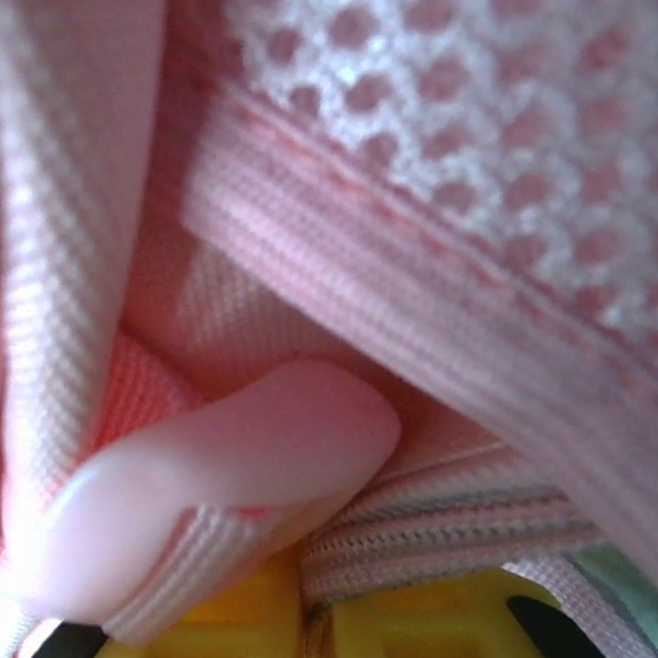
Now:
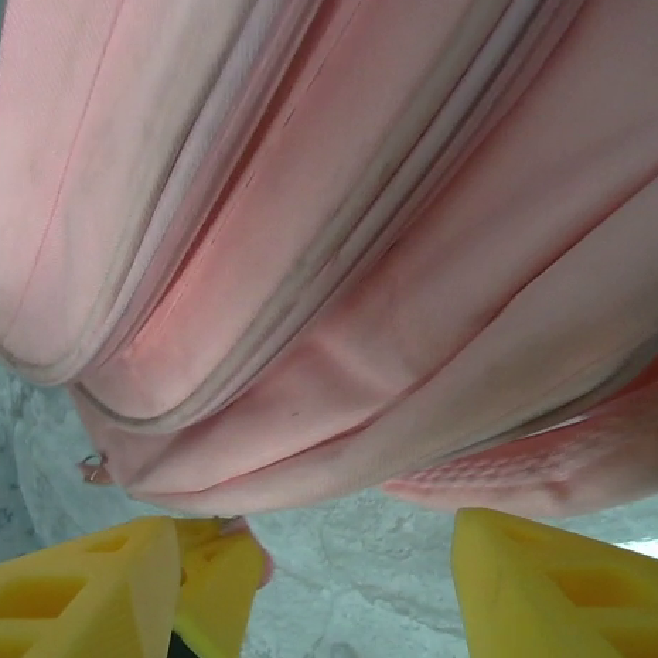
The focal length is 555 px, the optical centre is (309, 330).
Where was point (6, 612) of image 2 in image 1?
on the gripper
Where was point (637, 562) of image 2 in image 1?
on the gripper
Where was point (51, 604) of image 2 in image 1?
on the gripper
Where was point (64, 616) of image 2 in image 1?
on the gripper
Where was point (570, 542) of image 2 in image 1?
on the gripper
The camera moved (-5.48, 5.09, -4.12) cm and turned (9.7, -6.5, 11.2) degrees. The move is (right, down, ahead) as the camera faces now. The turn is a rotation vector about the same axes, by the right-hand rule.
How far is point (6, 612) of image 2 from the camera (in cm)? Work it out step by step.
Same point in image 1: it moves with the camera, so can't triangulate
Depth by eye ≈ 6.9 cm
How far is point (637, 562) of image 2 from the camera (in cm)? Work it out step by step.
Same point in image 1: it moves with the camera, so can't triangulate
Depth by eye ≈ 7.0 cm
